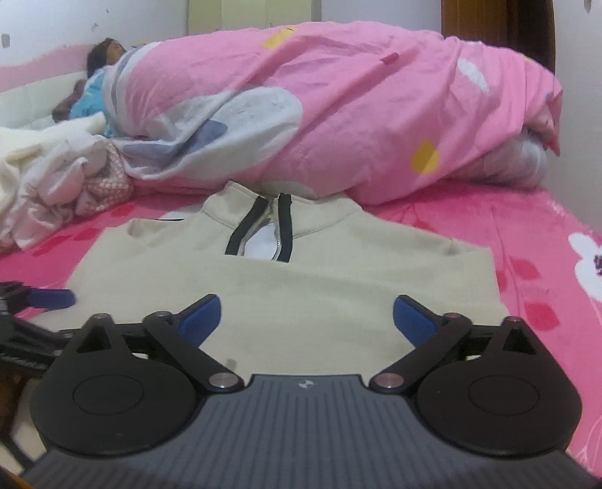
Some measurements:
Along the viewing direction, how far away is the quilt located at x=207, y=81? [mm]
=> about 331 mm
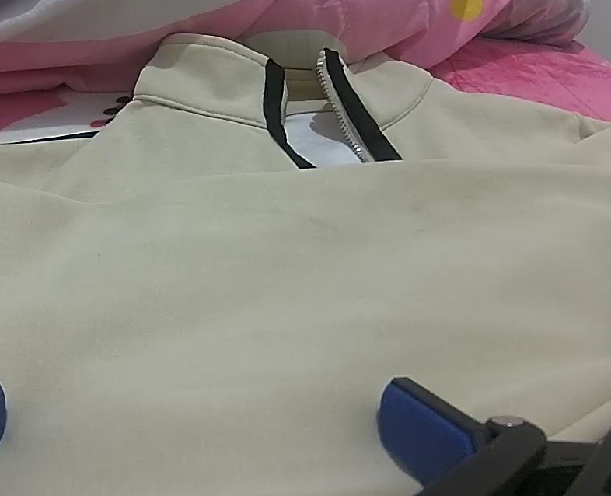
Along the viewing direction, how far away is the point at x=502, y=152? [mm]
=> about 348 mm
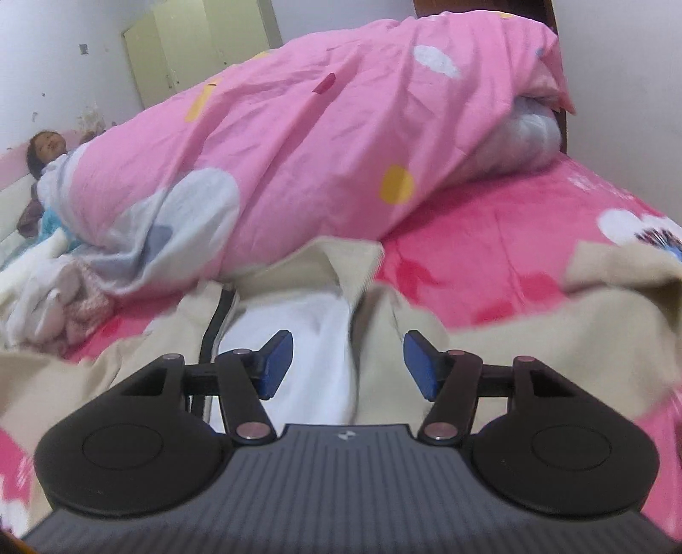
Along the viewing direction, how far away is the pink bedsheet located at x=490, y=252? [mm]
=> about 352 mm
